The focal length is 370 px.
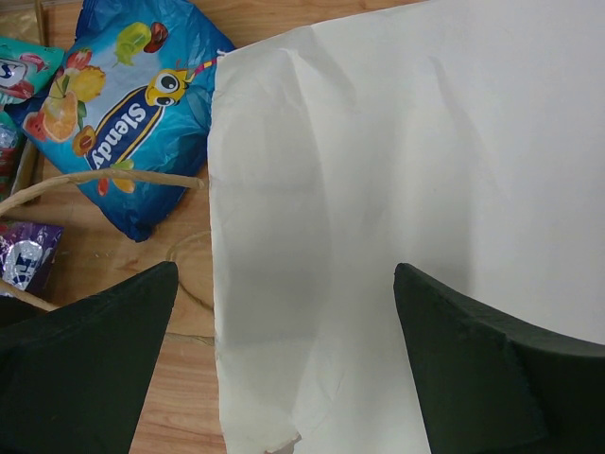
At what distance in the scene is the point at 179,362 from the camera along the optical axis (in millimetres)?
316

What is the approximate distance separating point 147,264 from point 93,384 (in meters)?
0.258

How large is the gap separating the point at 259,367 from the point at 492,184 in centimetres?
14.2

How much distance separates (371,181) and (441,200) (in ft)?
0.114

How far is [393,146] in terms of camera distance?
183 mm

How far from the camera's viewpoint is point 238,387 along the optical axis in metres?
0.178

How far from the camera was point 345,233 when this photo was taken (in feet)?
0.596

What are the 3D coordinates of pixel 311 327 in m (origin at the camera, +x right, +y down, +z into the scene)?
(0.006, 0.050, 0.179)

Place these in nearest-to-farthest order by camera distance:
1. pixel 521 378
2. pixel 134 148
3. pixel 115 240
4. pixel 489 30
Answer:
pixel 521 378 → pixel 489 30 → pixel 134 148 → pixel 115 240

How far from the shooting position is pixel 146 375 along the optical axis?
122 millimetres

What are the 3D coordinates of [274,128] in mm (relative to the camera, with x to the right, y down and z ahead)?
(-13, -48, 185)

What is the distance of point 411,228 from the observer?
0.178 meters

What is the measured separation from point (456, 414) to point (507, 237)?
0.342 feet

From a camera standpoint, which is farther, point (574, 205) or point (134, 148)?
point (134, 148)

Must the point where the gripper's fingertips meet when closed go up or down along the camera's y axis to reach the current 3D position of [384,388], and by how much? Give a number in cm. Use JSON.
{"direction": "down", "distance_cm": 5.8}

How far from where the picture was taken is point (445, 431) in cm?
10.0

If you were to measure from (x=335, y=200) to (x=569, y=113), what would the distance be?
0.117m

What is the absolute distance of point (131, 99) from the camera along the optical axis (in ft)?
0.978

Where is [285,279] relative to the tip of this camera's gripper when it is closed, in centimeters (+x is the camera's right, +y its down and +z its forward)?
(0.0, 0.7, 3.0)

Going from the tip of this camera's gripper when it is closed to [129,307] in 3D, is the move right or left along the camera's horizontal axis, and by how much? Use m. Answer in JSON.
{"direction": "left", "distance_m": 0.044}

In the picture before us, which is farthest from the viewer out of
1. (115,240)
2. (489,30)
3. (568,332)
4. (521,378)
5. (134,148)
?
(115,240)

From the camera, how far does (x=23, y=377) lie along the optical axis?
68 mm

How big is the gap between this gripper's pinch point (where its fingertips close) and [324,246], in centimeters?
3.8

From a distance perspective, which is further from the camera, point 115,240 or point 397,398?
point 115,240

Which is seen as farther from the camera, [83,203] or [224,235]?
[83,203]

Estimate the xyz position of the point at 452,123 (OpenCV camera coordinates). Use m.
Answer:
(0.075, -0.050, 0.180)

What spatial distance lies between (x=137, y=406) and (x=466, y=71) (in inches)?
7.92
